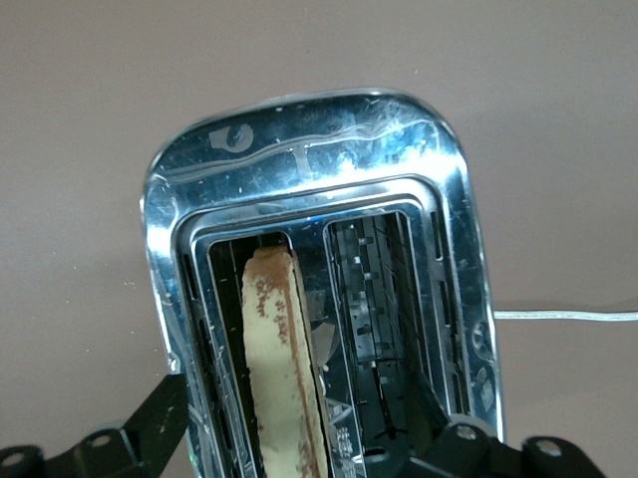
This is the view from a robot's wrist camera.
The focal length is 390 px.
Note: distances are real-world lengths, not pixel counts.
The spot at [109, 121] and the spot at [337, 69] are 8.2 inches apart.
The distance from the spot at [147, 17] to the spot at [569, 44] is 14.3 inches.
From where the picture was taken, the spot at [337, 69] is about 13.1 inches away.
Ranking the spot at [147, 17] and the spot at [287, 344] by depth, the farther comes out as the spot at [147, 17].
